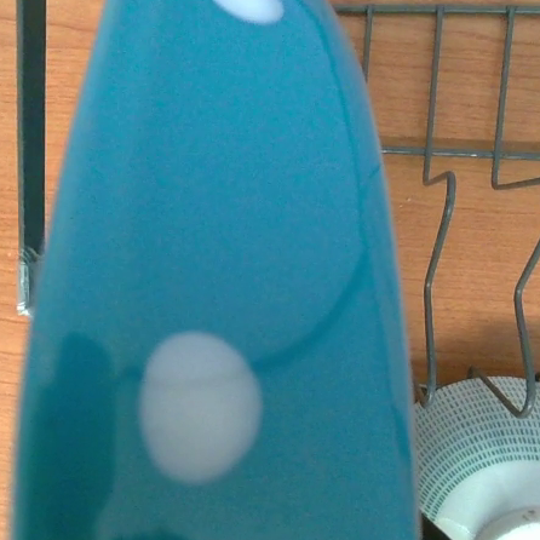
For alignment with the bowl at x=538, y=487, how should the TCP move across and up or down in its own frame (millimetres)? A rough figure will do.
101 mm to the right / 80 mm down

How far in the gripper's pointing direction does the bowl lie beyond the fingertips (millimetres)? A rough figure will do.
49 mm

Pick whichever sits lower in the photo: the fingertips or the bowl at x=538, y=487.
the bowl at x=538, y=487

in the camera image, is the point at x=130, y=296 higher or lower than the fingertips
higher

